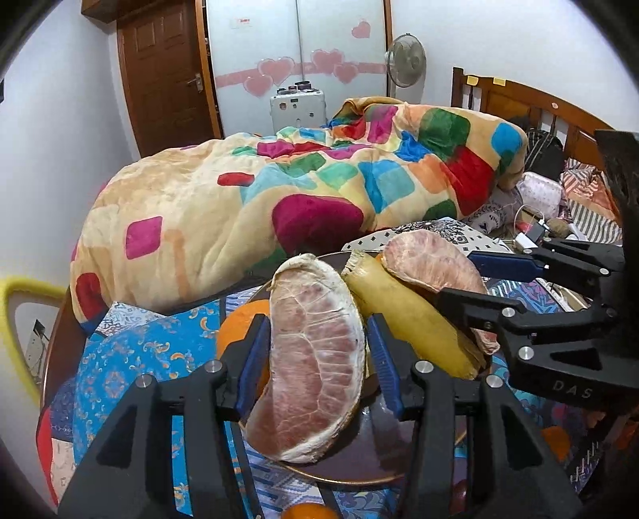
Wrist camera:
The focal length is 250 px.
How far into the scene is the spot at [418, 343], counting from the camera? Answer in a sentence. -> From the viewpoint of this photo, the spot at [418, 343] is 12.2cm away.
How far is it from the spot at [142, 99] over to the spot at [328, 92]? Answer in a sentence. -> The straight-line distance between the spot at [142, 99] and the spot at [328, 92] is 181.6cm.
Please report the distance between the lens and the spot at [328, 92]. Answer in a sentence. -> The z-distance from the camera to the spot at [328, 92] is 165.7cm.
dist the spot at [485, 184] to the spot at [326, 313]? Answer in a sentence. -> The estimated distance from the spot at [326, 313] to the spot at [485, 184] is 55.5cm.
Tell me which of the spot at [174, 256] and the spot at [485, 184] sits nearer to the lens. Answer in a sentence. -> Between the spot at [174, 256] and the spot at [485, 184], the lens is nearest to the spot at [174, 256].
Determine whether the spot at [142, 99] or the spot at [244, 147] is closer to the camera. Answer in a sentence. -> Checking the spot at [142, 99] against the spot at [244, 147], the one with less depth is the spot at [244, 147].
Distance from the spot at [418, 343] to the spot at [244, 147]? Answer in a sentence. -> The direct distance between the spot at [244, 147] and the spot at [418, 343] works out to 78.7cm.
